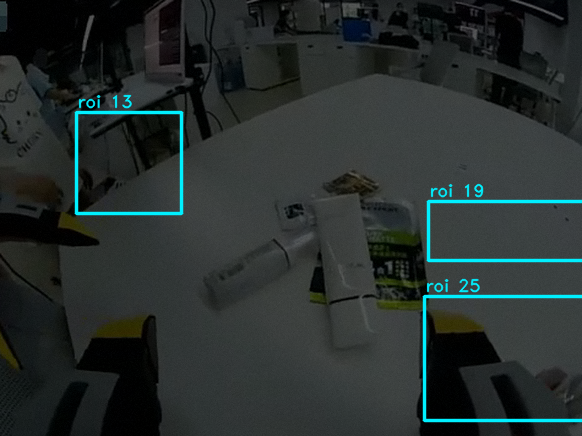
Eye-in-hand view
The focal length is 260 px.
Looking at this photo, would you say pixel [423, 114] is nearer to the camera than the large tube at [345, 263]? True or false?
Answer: false
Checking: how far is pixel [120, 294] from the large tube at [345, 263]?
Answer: Around 263mm.
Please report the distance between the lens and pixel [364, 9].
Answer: About 3972mm from the camera.
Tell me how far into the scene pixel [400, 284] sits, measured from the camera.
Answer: Around 235mm.
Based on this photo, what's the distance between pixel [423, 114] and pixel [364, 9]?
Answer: Roughly 5448mm.
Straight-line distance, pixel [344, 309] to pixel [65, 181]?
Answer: Estimated: 886mm.
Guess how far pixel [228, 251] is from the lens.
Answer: 298mm, roughly.
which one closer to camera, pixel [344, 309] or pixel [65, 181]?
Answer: Looks like pixel [344, 309].
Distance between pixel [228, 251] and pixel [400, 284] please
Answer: They're about 195mm apart.
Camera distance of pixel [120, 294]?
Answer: Estimated at 257mm.
